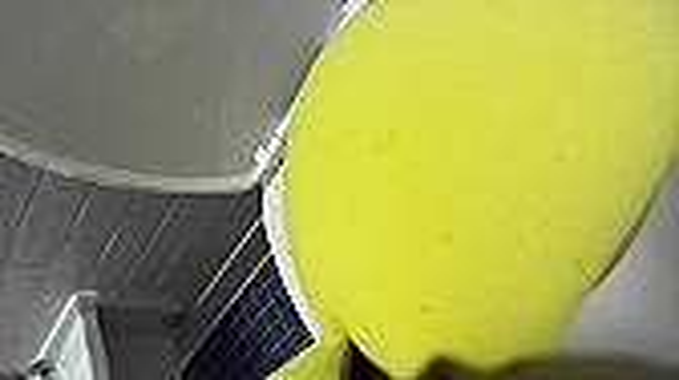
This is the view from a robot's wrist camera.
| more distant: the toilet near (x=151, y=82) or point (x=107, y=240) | Point (x=107, y=240). |
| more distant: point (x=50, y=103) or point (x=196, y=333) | Point (x=196, y=333). |
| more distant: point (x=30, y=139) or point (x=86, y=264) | Point (x=86, y=264). |
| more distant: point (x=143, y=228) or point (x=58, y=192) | Point (x=143, y=228). |
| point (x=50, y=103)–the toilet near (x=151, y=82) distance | 9 cm. |
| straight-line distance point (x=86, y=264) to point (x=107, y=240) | 7 cm. |
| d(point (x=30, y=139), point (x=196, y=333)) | 94 cm. |
